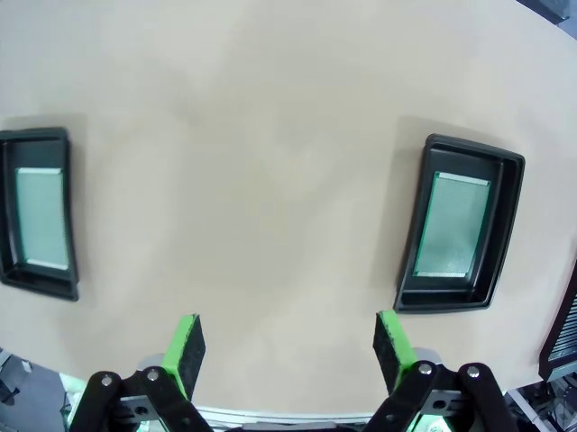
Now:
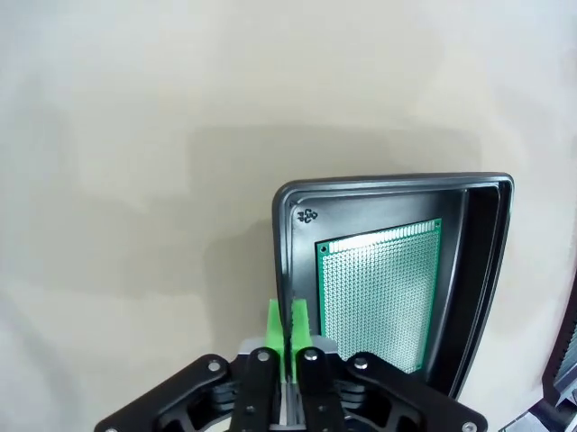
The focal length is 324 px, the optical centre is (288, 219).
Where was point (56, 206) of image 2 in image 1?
[306, 102]
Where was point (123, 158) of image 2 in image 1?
[352, 92]
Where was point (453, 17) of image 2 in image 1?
[513, 71]
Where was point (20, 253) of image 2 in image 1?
[268, 121]
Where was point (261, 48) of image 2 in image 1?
[423, 64]
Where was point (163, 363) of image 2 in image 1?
[329, 211]
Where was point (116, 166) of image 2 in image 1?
[347, 94]
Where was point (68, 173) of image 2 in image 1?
[319, 88]
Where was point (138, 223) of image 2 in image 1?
[349, 125]
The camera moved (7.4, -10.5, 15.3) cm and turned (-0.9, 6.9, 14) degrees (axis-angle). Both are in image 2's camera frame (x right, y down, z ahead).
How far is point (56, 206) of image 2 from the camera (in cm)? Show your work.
In image 1: (306, 102)
Lens distortion: too large to triangulate
Depth ≈ 13.8 cm
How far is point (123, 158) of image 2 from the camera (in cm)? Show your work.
In image 1: (352, 92)
Lens distortion: too large to triangulate
Depth ≈ 14.2 cm
